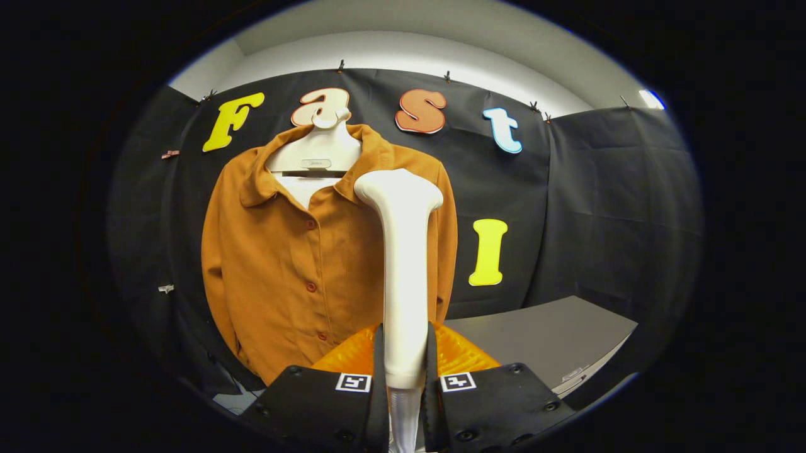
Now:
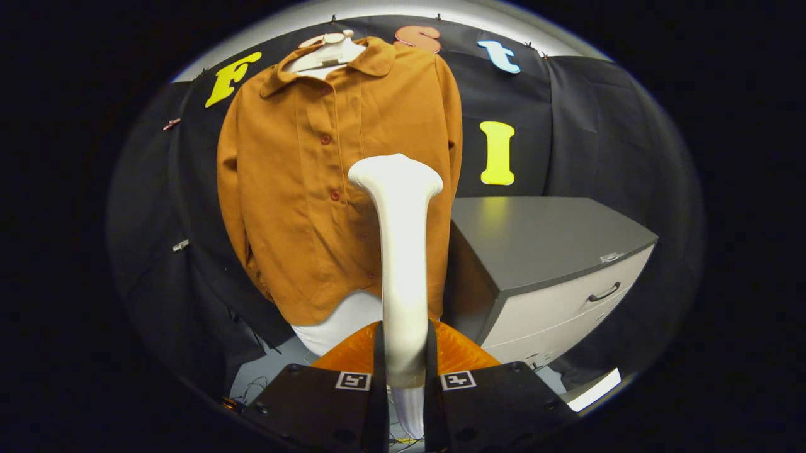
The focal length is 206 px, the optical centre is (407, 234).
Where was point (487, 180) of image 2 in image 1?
[474, 283]
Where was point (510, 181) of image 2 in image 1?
[497, 281]
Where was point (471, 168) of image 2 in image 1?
[461, 275]
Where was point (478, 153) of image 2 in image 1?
[469, 257]
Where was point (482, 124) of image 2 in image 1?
[476, 223]
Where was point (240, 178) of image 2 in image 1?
[226, 291]
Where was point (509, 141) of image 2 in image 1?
[500, 239]
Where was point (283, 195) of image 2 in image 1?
[269, 324]
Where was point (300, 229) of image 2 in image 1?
[287, 353]
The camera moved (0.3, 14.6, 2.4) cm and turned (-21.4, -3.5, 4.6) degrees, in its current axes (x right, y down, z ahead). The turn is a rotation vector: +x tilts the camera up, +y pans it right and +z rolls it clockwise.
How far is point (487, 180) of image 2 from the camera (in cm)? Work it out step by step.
In image 1: (474, 283)
Lens distortion: too large to triangulate
Estimated depth ≈ 79.8 cm
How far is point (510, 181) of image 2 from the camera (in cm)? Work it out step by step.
In image 1: (497, 281)
Lens distortion: too large to triangulate
Estimated depth ≈ 82.2 cm
